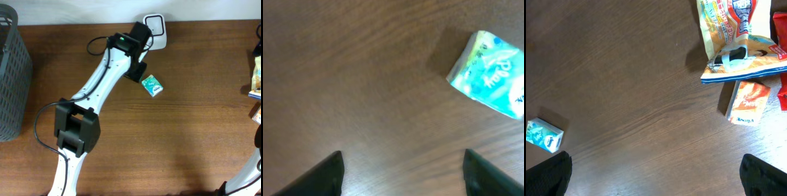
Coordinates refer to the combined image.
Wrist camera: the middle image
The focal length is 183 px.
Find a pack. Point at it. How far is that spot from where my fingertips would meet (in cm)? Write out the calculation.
Where the fingertips would meet: pixel (402, 159), depth ≈ 9.5 cm
Pack: pixel (500, 80), depth ≈ 15.8 cm
Ahead = object depth - fingertip depth = 15.8 - 9.5 = 6.3 cm
Right of the fingertips ≈ 8.4 cm
Down from the fingertips ≈ -4.6 cm
Straight-line distance = √(ahead² + right² + down²) = √(6.3² + 8.4² + (-4.6)²) = 11.5 cm
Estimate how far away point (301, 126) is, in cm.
21.1
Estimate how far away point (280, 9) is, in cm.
18.2
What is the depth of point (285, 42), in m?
0.19
